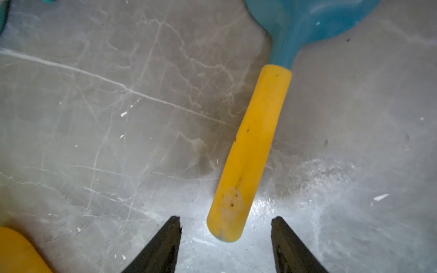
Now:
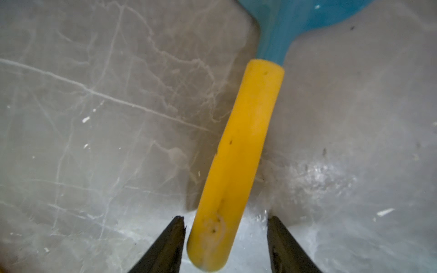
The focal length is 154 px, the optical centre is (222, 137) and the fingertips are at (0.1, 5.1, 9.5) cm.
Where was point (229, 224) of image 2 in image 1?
[244, 199]
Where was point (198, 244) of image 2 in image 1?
[218, 217]
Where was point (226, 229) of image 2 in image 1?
[242, 204]
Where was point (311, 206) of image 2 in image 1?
[315, 191]
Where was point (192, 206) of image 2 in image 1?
[210, 190]
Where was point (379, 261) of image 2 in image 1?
[377, 243]
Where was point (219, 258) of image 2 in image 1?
[236, 230]
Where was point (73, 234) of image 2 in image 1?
[103, 215]
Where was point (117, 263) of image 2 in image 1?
[140, 243]
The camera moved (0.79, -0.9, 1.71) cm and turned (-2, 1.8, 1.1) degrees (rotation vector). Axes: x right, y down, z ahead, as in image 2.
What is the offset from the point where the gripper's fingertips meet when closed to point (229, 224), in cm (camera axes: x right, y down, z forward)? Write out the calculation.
Match in image 1: (244, 199)
Lens distortion: small
Without the rotation = (244, 199) rotated by (2, -1.8, -1.1) degrees = (240, 192)
Parallax in y = 192 - 224 = -32 px
Pixels from centre = 192 - 137 = 55 px
Depth = (focal length × move down - pixels from centre × move ahead) / parallax = (154 × (-0.9) - 55 × 1.71) / (-32) = (-138.6 - 94.05) / (-32) = -232.65 / (-32) = 7.3 cm
Right of the camera ≈ 0.3 cm
Down from the camera ≈ 3.8 cm
From the fingertips = (right, down, depth) - fingertips = (0.3, 3.8, 7.3) - (0.1, 5.1, 9.5) = (0.2, -1.3, -2.2) cm
Between the fingers? no
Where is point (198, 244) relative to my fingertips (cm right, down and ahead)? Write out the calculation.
Match in image 1: (218, 217)
Lens distortion: small
Without the rotation = (218, 217) rotated by (2, -1.8, -1.1) degrees = (215, 210)
Parallax in y = 210 - 244 = -34 px
Pixels from centre = 210 - 137 = 73 px
Depth = (focal length × move down - pixels from centre × move ahead) / parallax = (154 × (-0.9) - 73 × 1.71) / (-34) = (-138.6 - 124.83) / (-34) = -263.43 / (-34) = 7.7 cm
Right of the camera ≈ -1.3 cm
Down from the camera ≈ 5.1 cm
From the fingertips = (right, down, depth) - fingertips = (-1.3, 5.1, 7.7) - (0.1, 5.1, 9.5) = (-1.4, 0.0, -1.8) cm
Between the fingers? yes
